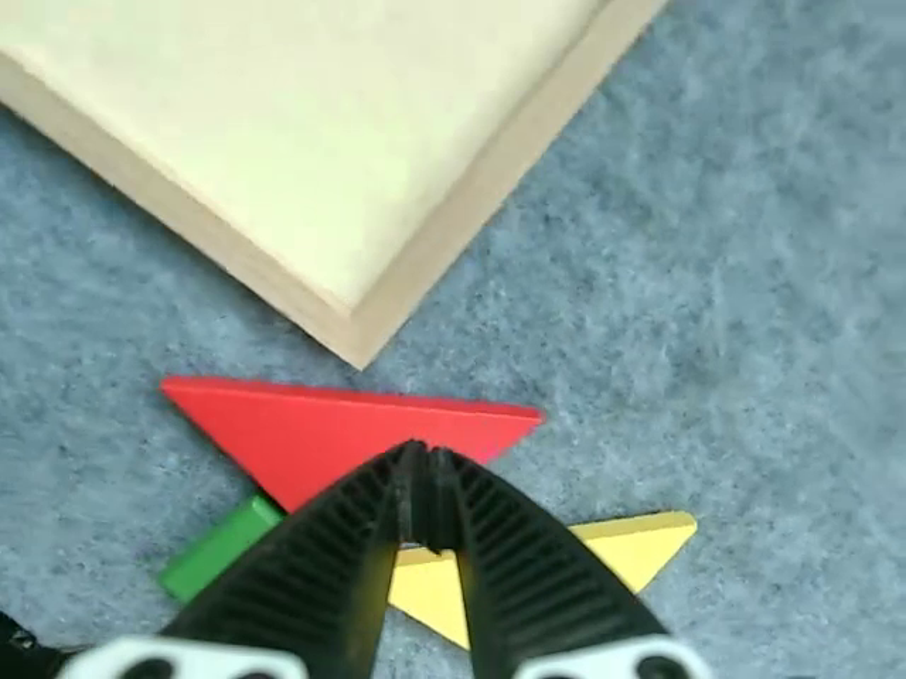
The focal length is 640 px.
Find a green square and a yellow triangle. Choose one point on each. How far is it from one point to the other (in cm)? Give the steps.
Green square: pixel (214, 556), depth ≈ 17.0 cm
Yellow triangle: pixel (630, 549), depth ≈ 17.5 cm
Difference in the image plane ≈ 11.2 cm
Depth difference = 17.5 - 17.0 = 0.5 cm
Total distance = √(difference in the image plane² + depth difference²) = √(11.2² + 0.5²) = 11.2 cm
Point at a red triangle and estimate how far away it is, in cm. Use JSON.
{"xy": [327, 426], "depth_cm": 16.1}
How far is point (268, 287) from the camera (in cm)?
15.6
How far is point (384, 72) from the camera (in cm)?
14.5
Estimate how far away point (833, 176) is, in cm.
16.0
